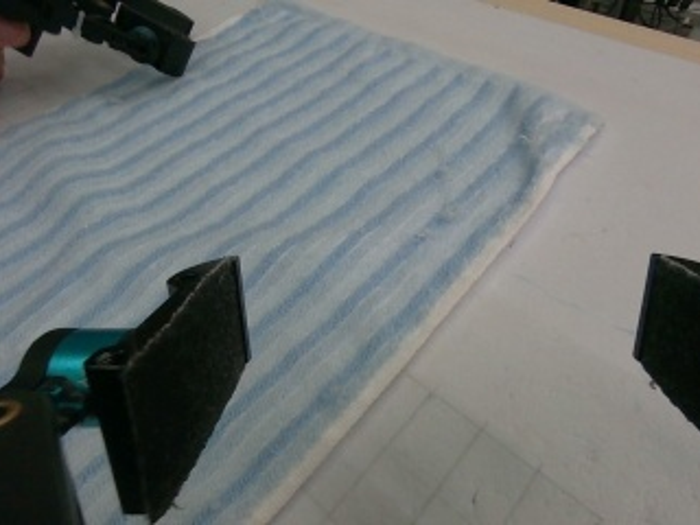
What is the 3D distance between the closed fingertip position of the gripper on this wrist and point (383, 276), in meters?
0.074

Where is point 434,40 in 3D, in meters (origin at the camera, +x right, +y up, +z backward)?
(0.055, 0.145, -0.305)

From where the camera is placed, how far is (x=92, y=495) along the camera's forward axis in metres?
0.144

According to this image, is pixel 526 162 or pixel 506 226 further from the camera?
pixel 526 162

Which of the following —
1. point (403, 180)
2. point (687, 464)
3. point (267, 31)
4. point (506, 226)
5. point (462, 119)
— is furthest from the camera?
point (267, 31)

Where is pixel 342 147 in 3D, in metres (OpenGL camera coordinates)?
(-0.003, 0.057, -0.239)

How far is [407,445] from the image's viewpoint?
143mm

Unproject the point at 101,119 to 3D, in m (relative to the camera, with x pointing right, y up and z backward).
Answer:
(-0.138, 0.080, -0.276)

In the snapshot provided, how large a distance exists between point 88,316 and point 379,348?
0.111 metres

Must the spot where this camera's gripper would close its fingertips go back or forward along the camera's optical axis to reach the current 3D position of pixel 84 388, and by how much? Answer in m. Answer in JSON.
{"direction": "back", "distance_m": 0.039}

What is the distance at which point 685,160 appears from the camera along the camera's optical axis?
0.690 ft

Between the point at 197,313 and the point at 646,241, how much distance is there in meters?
0.177

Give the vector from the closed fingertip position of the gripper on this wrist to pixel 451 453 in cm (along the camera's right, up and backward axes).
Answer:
(1.2, -4.9, -2.8)

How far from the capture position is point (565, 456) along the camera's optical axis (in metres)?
0.135

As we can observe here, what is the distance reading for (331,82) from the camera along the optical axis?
0.282 meters

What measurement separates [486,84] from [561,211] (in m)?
0.105

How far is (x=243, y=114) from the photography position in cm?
26.7

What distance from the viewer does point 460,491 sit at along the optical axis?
13.3 centimetres

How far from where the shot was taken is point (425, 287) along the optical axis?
0.588 ft

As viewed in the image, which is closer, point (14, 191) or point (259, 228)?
point (259, 228)

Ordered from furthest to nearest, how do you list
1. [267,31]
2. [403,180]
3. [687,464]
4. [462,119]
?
[267,31] → [462,119] → [403,180] → [687,464]

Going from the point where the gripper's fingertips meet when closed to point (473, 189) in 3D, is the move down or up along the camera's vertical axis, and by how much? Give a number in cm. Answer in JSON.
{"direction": "up", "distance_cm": 4.2}

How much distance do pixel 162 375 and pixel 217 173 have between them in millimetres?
176

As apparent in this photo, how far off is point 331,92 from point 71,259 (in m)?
0.157

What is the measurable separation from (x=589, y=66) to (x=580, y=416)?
0.218 metres

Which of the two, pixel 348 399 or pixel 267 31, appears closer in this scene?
pixel 348 399

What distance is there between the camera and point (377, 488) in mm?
136
